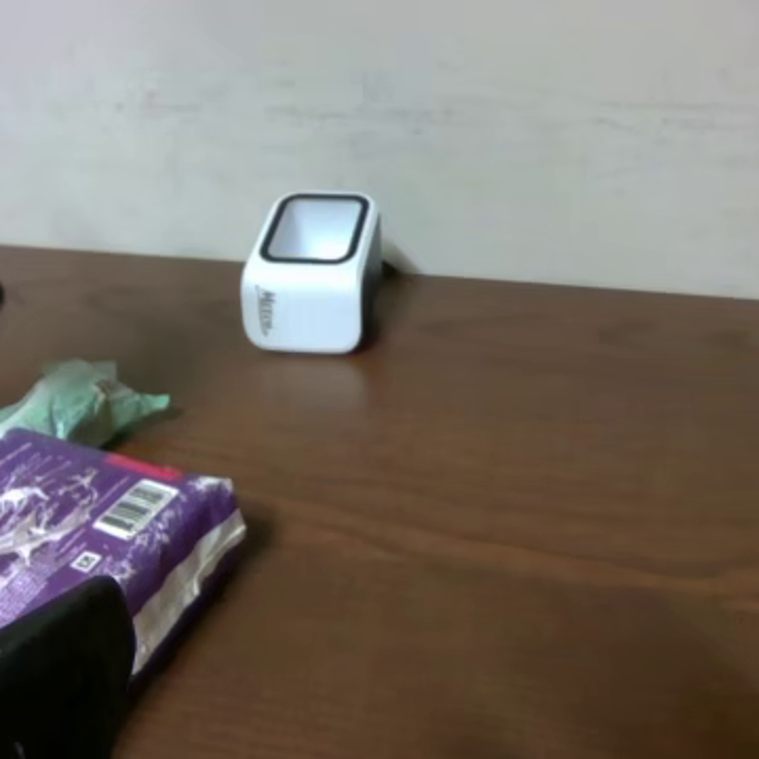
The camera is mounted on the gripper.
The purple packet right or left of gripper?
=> left
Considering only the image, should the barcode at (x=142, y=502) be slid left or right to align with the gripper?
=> right
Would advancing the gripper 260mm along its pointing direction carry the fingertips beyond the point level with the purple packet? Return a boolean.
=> true
